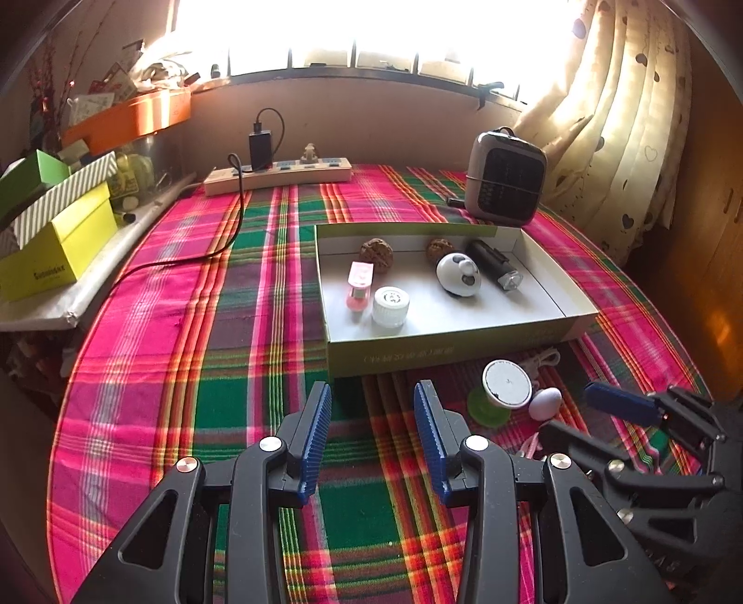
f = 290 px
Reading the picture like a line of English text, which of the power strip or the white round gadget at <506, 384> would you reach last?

The white round gadget.

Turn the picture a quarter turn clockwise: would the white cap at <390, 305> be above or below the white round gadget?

Above.

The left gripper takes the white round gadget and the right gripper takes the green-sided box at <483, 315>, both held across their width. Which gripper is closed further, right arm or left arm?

Left arm.

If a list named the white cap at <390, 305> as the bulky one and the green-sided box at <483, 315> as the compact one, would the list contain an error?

Yes.

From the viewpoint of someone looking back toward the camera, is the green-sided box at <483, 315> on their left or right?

Left.

